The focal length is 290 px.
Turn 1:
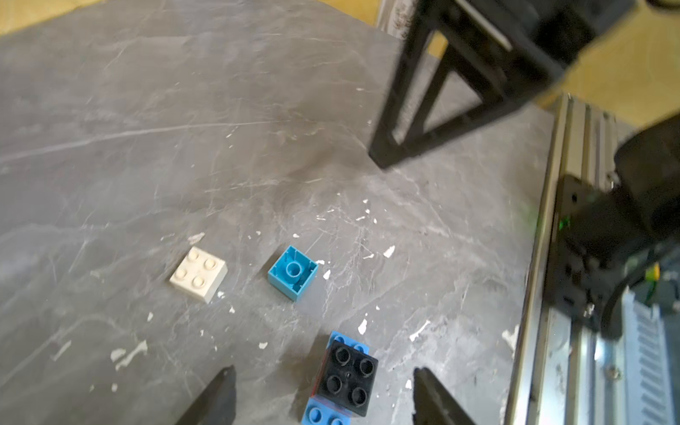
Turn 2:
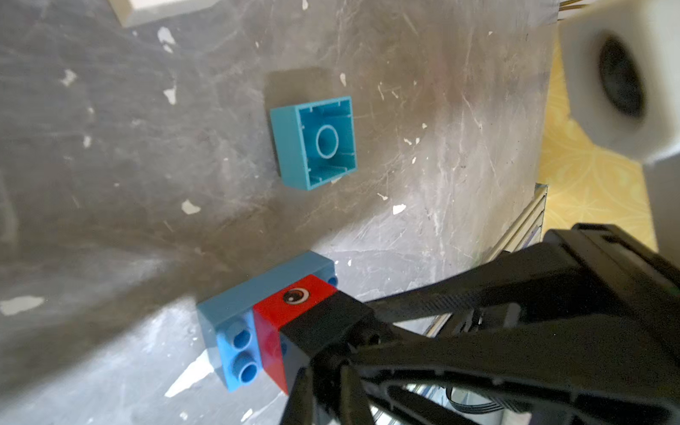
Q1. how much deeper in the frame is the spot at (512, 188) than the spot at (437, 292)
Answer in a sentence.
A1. It's 292 millimetres deeper.

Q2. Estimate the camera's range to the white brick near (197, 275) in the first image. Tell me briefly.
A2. Roughly 223 millimetres from the viewpoint.

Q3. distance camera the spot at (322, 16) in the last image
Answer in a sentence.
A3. I'd say 137 millimetres.

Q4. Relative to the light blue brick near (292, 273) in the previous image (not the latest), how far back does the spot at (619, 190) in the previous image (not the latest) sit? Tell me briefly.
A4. 55 millimetres, approximately.

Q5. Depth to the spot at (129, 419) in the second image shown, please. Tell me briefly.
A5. 103 millimetres from the camera.

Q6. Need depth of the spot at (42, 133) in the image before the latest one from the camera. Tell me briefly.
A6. Maybe 286 millimetres.

